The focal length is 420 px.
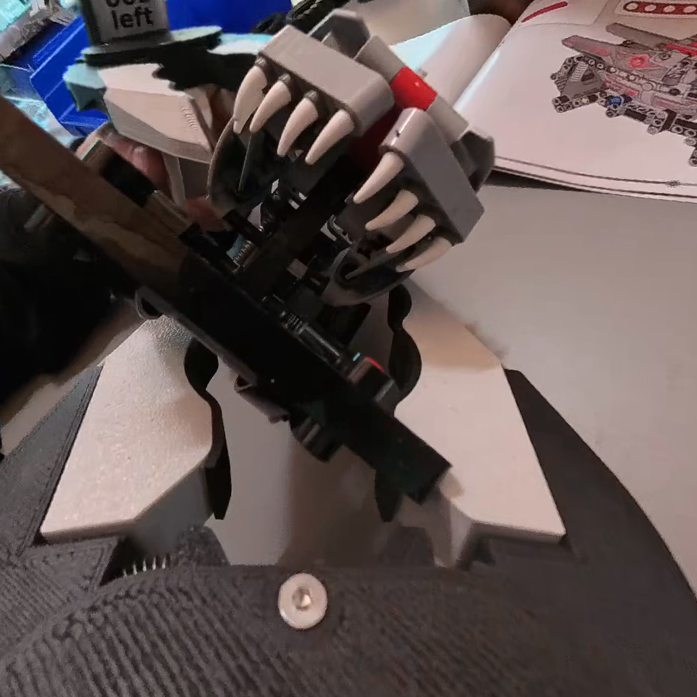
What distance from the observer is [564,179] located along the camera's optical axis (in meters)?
0.192

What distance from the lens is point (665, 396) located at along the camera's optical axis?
0.142 m

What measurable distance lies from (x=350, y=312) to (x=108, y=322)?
0.860ft

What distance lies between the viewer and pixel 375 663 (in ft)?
0.160

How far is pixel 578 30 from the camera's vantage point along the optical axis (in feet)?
0.717

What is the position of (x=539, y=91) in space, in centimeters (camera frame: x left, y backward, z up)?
(-9.5, -21.2, 13.2)

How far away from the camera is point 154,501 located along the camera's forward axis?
6.3cm

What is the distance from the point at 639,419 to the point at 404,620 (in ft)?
0.400

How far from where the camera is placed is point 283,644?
49 mm

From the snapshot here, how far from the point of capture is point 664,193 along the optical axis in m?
0.173

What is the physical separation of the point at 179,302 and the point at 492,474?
0.060 metres

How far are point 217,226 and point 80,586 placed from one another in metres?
0.183

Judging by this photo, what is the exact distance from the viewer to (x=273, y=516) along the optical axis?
17.5cm

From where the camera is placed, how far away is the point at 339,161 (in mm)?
98

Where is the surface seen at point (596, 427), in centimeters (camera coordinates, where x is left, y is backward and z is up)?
(-7.7, -14.6, -2.4)

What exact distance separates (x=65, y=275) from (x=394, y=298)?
0.264 m

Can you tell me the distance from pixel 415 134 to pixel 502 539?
0.233 feet

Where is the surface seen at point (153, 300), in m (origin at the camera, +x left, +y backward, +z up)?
(0.036, -0.072, 0.009)
